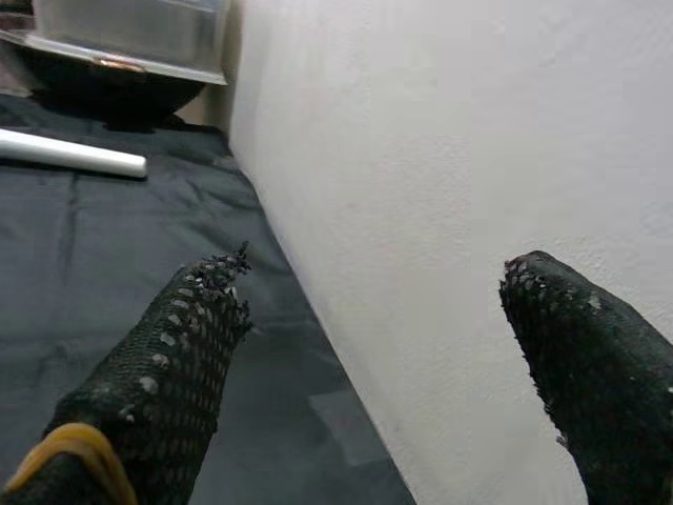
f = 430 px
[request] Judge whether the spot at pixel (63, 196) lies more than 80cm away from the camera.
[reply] no
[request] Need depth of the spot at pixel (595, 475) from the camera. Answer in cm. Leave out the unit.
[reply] 7
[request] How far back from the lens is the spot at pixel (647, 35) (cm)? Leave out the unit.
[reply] 18
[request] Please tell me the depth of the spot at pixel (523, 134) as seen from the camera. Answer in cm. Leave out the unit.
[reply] 23
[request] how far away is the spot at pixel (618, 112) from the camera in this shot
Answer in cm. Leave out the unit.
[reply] 19
